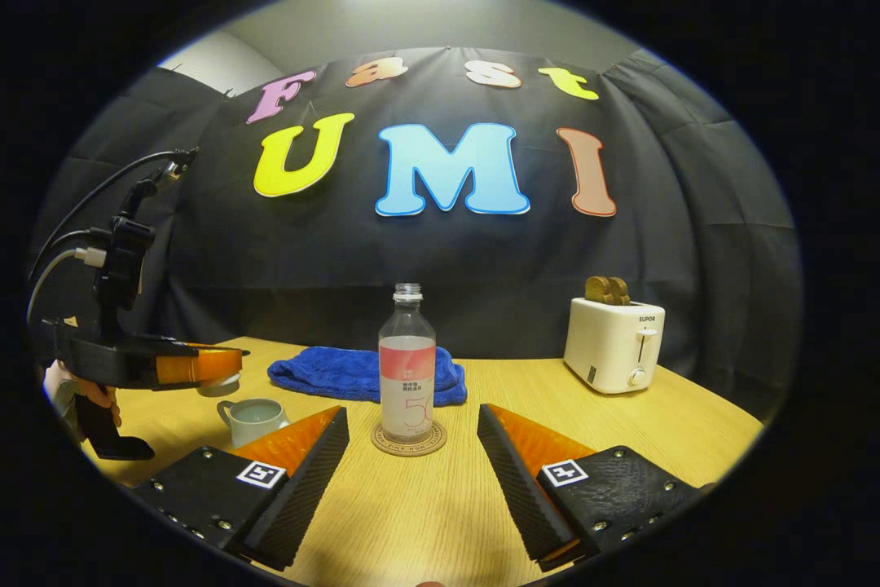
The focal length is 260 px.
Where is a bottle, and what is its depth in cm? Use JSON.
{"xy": [405, 335], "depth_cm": 23.0}
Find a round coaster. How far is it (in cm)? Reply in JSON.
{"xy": [423, 447], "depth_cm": 23.5}
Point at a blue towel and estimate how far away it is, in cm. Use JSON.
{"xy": [325, 372], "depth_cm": 39.8}
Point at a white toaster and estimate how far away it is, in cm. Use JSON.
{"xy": [611, 351], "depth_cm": 28.7}
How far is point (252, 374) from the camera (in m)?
0.415
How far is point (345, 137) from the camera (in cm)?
57.1
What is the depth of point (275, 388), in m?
0.369
